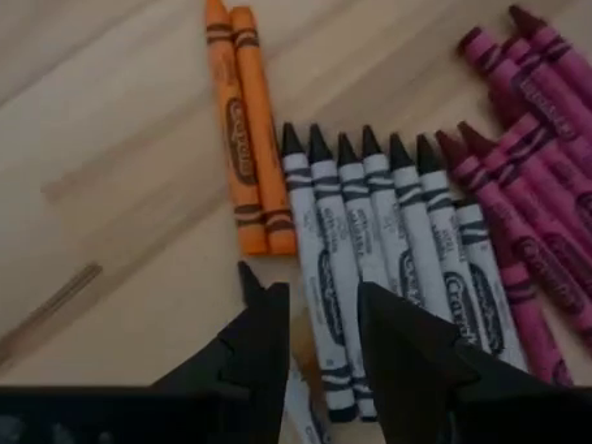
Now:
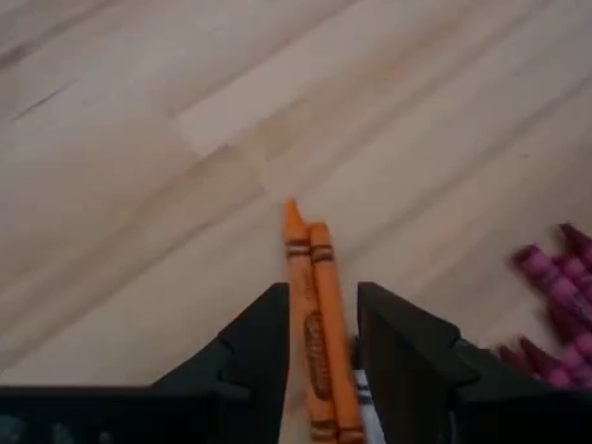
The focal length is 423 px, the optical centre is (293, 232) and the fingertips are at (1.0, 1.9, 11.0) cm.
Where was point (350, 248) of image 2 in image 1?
[278, 41]
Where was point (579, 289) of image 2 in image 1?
[523, 70]
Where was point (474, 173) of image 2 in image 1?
out of view
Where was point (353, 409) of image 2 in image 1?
[281, 192]
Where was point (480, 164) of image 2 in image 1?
out of view
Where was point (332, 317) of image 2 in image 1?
[257, 104]
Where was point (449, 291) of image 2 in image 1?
[387, 82]
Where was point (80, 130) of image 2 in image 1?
out of view
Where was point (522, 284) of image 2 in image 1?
[464, 75]
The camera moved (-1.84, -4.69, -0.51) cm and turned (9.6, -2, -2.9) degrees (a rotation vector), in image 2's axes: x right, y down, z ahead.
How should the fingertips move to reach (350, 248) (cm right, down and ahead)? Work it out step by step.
Same point in image 1: (278, 41)
Lens distortion: small
Corrected for the turn = (278, 41) rotated by (-9.6, 2, 2.9) degrees = (301, 121)
Shift in y = 121 - 248 = -127 px
Pixels from centre = 121 - 232 = -111 px
Depth = (focal length × move down - pixels from centre × move ahead) / shift = (423 × (-4.69) - (-111) × (-0.51)) / (-127) = (-1983.87 - 56.61) / (-127) = -2040.48 / (-127) = 16.1 cm
Right of the camera = (x - centre x) × depth / focal length = (350 - 293) × 16.1 / 423 = 2.2 cm
Down from the camera = (y - centre y) × depth / focal length = (248 - 232) × 16.1 / 423 = 0.6 cm
From the fingertips = (right, down, depth) - fingertips = (2.2, 0.6, 16.1) - (1.0, 1.9, 11.0) = (1.2, -1.3, 5.1) cm
Is that point where the fingertips would close? no
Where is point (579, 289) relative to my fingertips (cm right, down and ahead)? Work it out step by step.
Same point in image 1: (523, 70)
Lens distortion: small
Corrected for the turn = (523, 70) rotated by (-9.6, 2, 2.9) degrees = (537, 156)
Shift in y = 156 - 289 = -133 px
Pixels from centre = 156 - 232 = -76 px
Depth = (focal length × move down - pixels from centre × move ahead) / shift = (423 × (-4.69) - (-76) × (-0.51)) / (-133) = (-1983.87 - 38.76) / (-133) = -2022.63 / (-133) = 15.2 cm
Right of the camera = (x - centre x) × depth / focal length = (579 - 293) × 15.2 / 423 = 10.3 cm
Down from the camera = (y - centre y) × depth / focal length = (289 - 232) × 15.2 / 423 = 2.0 cm
From the fingertips = (right, down, depth) - fingertips = (10.3, 2.0, 15.2) - (1.0, 1.9, 11.0) = (9.3, 0.1, 4.2) cm
Is that point where the fingertips would close? no
